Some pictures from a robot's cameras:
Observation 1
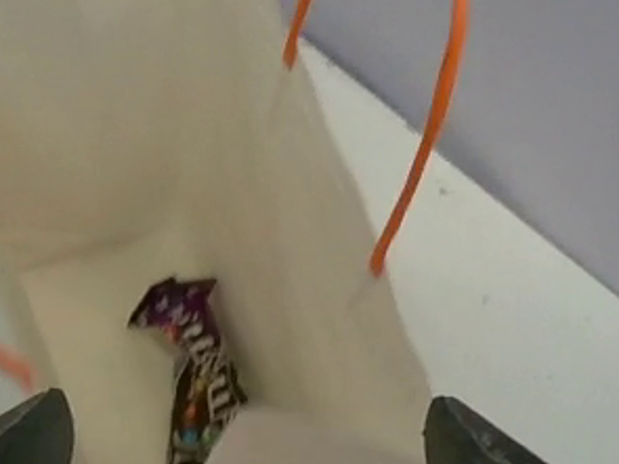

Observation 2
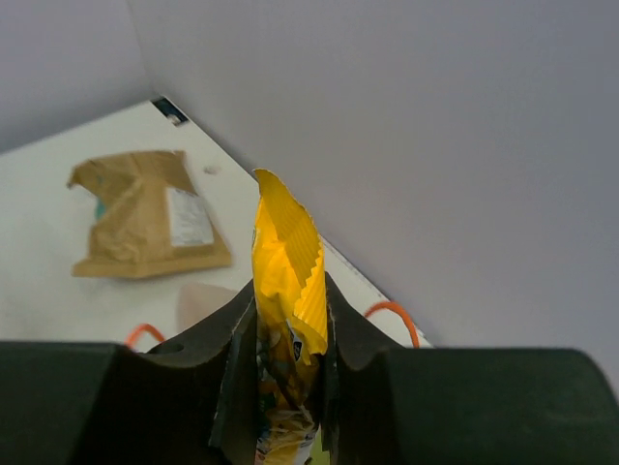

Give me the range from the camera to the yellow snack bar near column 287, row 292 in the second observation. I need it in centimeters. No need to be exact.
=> 10 centimetres
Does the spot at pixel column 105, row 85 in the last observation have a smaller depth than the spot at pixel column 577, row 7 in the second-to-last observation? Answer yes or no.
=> No
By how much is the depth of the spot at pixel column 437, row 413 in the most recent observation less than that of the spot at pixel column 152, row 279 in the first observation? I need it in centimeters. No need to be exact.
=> 46 centimetres
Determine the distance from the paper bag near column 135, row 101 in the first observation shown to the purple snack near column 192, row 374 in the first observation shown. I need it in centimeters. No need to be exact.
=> 17 centimetres
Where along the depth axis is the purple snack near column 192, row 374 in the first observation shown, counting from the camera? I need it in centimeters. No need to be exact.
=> 45 centimetres
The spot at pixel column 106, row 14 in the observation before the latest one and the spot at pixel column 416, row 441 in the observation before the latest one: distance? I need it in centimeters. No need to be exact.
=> 18 centimetres
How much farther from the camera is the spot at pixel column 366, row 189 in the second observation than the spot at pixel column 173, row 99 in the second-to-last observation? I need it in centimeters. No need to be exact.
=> 15 centimetres
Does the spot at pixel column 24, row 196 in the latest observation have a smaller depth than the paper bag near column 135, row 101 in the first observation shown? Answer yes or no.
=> No
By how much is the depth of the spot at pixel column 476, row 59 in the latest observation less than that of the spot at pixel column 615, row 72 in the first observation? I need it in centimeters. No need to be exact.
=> 15 centimetres
